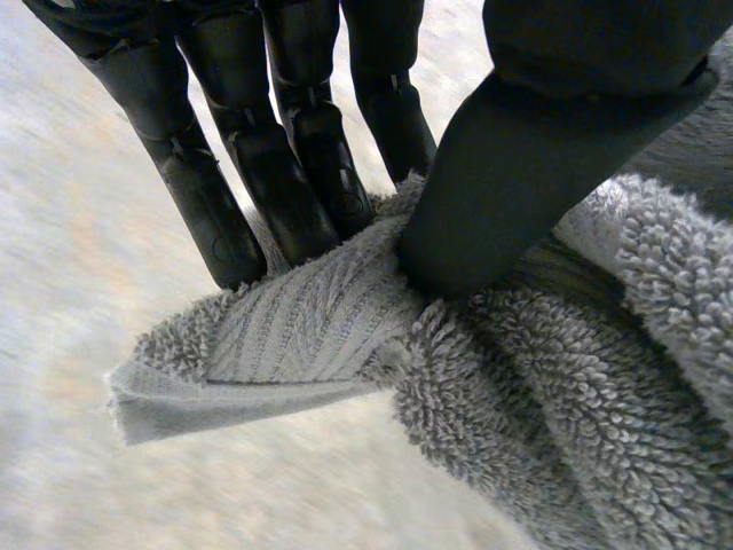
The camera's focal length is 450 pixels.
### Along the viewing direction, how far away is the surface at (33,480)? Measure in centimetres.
48.3 cm.

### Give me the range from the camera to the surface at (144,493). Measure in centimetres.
49.5 cm.

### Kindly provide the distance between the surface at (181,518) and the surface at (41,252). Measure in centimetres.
35.3 cm.

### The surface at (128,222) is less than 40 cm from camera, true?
No.

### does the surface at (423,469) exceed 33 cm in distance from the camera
Yes.

